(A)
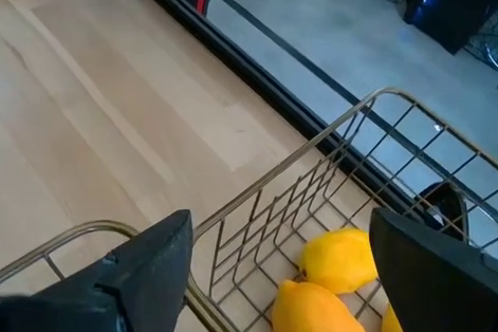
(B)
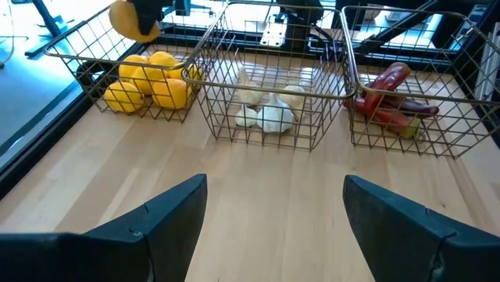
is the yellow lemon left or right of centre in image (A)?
Right

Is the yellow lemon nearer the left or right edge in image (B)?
Left

